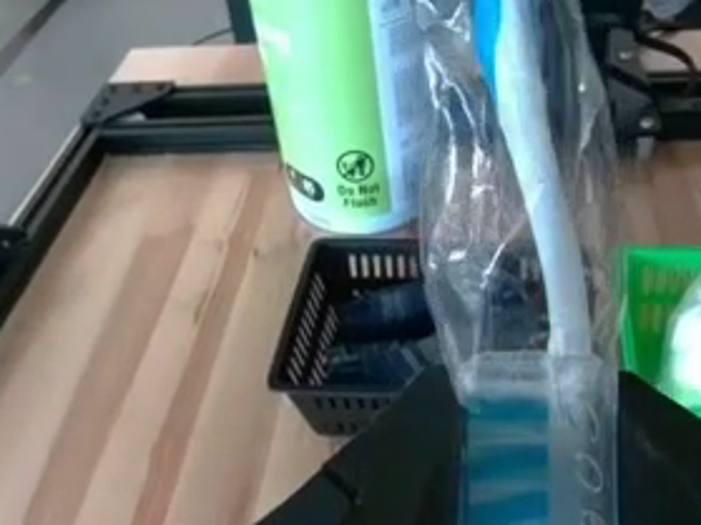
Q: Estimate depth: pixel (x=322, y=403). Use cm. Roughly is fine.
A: Roughly 40 cm.
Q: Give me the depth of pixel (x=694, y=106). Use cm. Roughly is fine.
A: Roughly 59 cm.
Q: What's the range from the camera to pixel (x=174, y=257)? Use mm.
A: Roughly 564 mm.
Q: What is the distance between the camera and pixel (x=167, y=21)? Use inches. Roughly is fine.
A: Roughly 123 in.
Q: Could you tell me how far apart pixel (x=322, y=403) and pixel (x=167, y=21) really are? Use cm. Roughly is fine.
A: Roughly 295 cm.
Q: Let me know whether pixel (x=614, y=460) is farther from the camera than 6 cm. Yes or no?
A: Yes.
